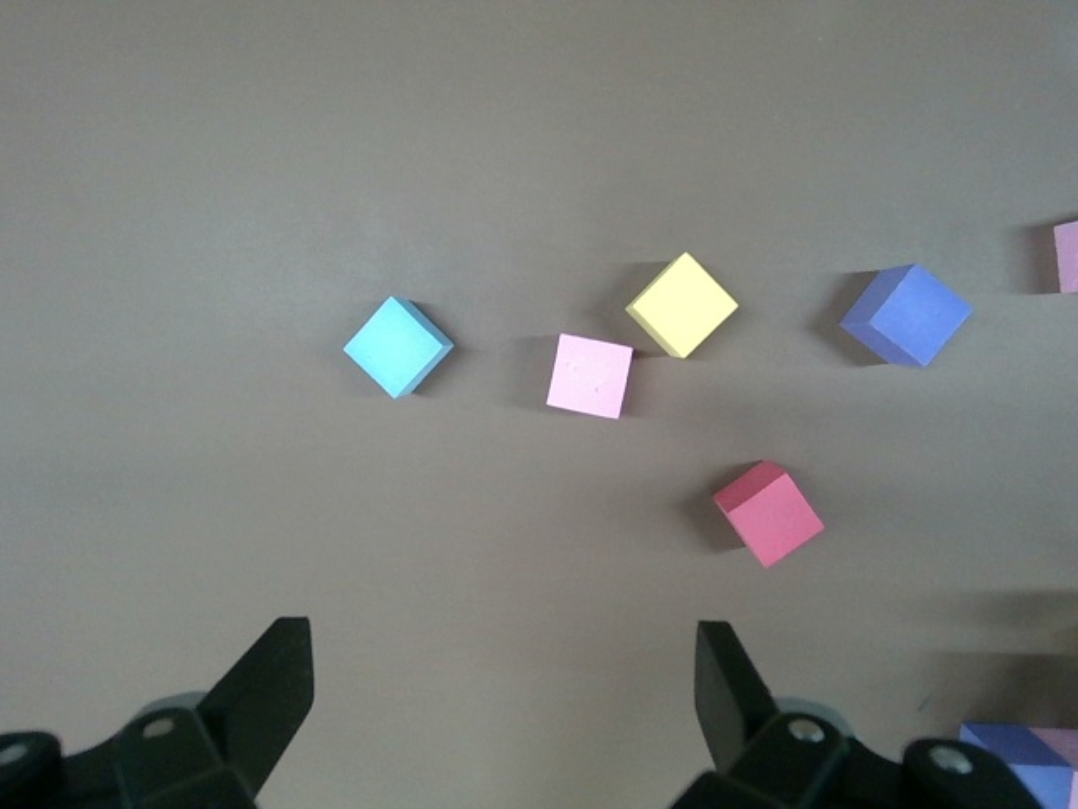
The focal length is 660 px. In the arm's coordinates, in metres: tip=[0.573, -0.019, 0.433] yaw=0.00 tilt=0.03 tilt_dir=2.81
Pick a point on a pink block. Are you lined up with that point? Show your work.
Pink block: at (590, 378)
Going straight down, the gripper lands at: (547, 441)
Error right in the picture ≈ 0.038 m
Error up in the picture ≈ 0.059 m
Picture right, in the arm's axes = (cos(yaw), sin(yaw)) = (cos(0.00), sin(0.00)) = (1.000, 0.000)
Picture up, in the arm's axes = (-sin(yaw), cos(yaw)) = (0.000, 1.000)
Move = error right × picture right + error up × picture up = 0.038 × (1.000, 0.000) + 0.059 × (0.000, 1.000) = (0.038, 0.059) m
Goal = tip + move = (0.573, -0.019) + (0.038, 0.059) = (0.611, 0.040) m
Length of the move = √(0.038² + 0.059²) = 0.070 m
Lined up (within 0.02 m)? 0.070 ≥ 0.02, so no
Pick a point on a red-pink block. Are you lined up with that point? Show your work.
Red-pink block: at (765, 506)
Going straight down, the gripper lands at: (547, 441)
Error right in the picture ≈ 0.182 m
Error up in the picture ≈ -0.051 m
Picture right, in the arm's axes = (cos(yaw), sin(yaw)) = (cos(0.00), sin(0.00)) = (1.000, 0.000)
Picture up, in the arm's axes = (-sin(yaw), cos(yaw)) = (0.000, 1.000)
Move = error right × picture right + error up × picture up = 0.182 × (1.000, 0.000) + (-0.051) × (0.000, 1.000) = (0.182, -0.051) m
Goal = tip + move = (0.573, -0.019) + (0.182, -0.051) = (0.755, -0.070) m
Length of the move = √(0.182² + (-0.051)²) = 0.189 m
Lined up (within 0.02 m)? 0.189 ≥ 0.02, so no
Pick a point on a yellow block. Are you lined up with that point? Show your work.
Yellow block: at (683, 304)
Going straight down, the gripper lands at: (547, 441)
Error right in the picture ≈ 0.113 m
Error up in the picture ≈ 0.117 m
Picture right, in the arm's axes = (cos(yaw), sin(yaw)) = (cos(0.00), sin(0.00)) = (1.000, 0.000)
Picture up, in the arm's axes = (-sin(yaw), cos(yaw)) = (0.000, 1.000)
Move = error right × picture right + error up × picture up = 0.113 × (1.000, 0.000) + 0.117 × (0.000, 1.000) = (0.113, 0.117) m
Goal = tip + move = (0.573, -0.019) + (0.113, 0.117) = (0.686, 0.098) m
Length of the move = √(0.113² + 0.117²) = 0.163 m
Lined up (within 0.02 m)? 0.163 ≥ 0.02, so no
